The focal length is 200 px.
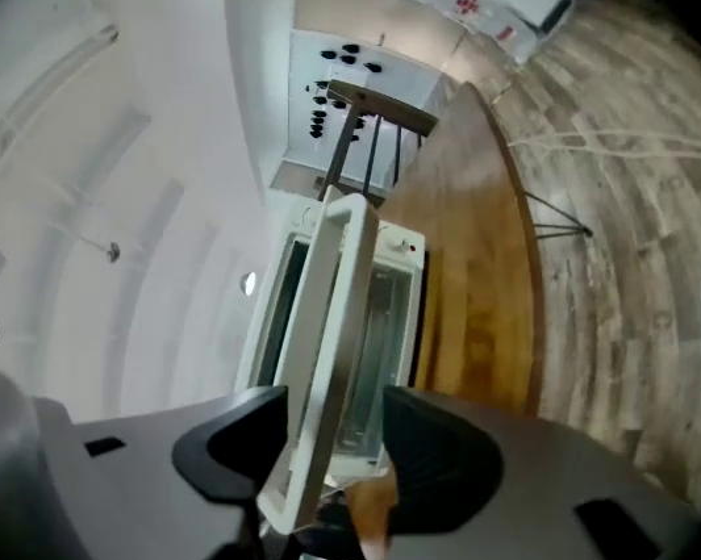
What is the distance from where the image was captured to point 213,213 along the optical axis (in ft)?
11.454

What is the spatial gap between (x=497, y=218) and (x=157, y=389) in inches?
202.27

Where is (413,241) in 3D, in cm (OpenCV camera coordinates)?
(11.3, -7.0, 35.0)

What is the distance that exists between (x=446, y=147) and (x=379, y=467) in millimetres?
627

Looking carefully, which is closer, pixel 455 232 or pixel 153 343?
pixel 455 232

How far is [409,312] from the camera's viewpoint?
329mm

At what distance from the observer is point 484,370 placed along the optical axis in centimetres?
18.9

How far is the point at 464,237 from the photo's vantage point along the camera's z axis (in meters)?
0.287

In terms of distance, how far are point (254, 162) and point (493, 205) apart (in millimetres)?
2961

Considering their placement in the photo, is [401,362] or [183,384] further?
[183,384]

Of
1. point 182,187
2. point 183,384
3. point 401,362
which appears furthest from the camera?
point 183,384

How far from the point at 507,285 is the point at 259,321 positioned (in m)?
0.309

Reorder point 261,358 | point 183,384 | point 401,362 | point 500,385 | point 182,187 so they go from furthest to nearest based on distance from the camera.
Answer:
point 183,384 > point 182,187 > point 401,362 > point 261,358 > point 500,385

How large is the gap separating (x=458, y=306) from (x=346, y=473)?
300 millimetres

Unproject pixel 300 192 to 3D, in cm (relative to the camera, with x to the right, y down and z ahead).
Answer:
(-97.8, -177.1, 375.0)

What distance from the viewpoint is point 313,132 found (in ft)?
11.555

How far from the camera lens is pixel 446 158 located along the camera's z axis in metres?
0.381

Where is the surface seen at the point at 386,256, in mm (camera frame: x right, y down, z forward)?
(59, -38, 328)

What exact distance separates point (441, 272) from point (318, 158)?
471.1 cm

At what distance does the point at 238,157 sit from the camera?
6.949ft

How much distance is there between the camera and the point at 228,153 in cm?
204.0

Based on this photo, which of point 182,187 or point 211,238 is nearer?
point 182,187

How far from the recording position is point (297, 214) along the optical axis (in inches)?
12.13
